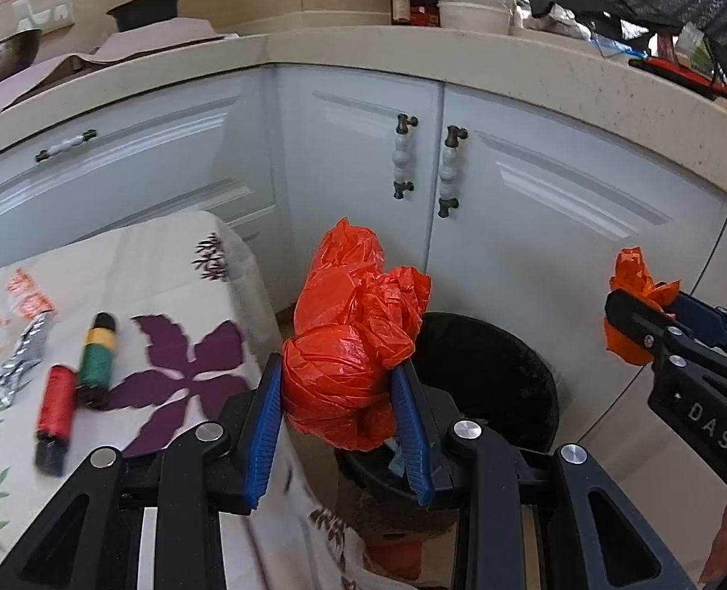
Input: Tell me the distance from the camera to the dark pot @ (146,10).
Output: 51.5cm
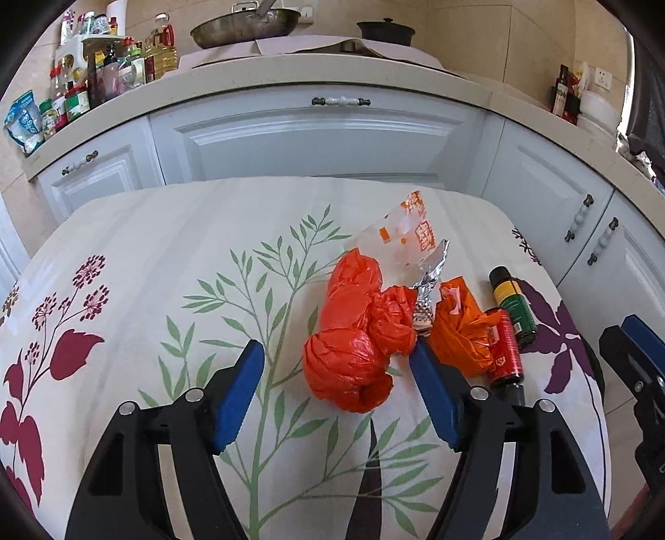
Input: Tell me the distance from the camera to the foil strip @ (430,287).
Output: 16.4cm
